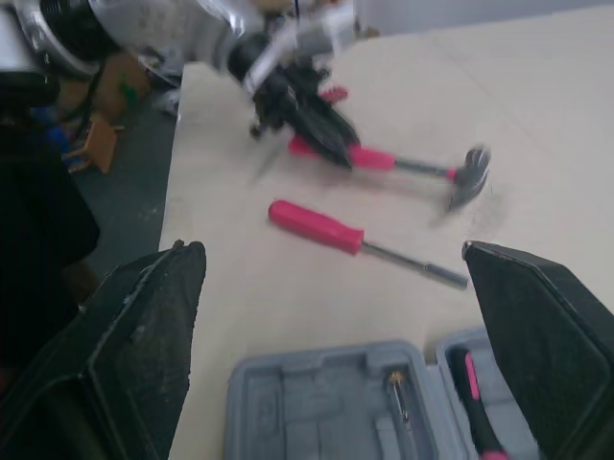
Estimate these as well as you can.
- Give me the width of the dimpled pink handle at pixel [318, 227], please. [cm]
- It measures about 2.2 cm.
